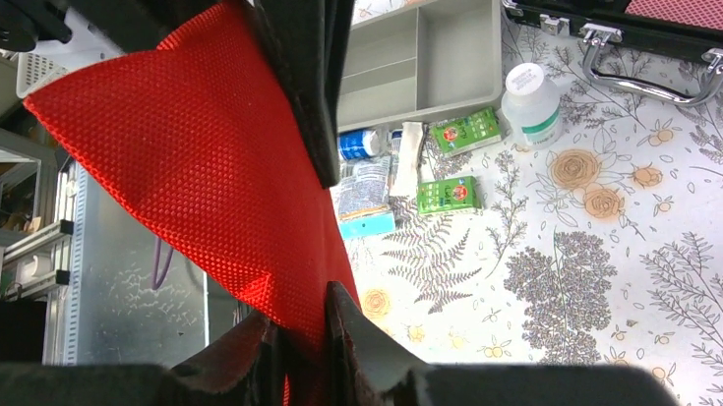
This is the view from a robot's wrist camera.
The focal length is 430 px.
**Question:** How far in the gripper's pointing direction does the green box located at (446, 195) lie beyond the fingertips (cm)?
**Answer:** 23.7 cm

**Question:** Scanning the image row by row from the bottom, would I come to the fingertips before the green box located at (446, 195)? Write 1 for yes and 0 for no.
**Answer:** 1

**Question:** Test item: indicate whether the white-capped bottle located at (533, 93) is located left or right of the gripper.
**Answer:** right

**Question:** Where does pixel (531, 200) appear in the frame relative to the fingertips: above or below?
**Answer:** above

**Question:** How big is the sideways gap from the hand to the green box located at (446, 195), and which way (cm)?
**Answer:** right by 14.2 cm

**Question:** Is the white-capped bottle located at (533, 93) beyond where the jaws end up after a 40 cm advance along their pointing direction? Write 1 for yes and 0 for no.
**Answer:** 0

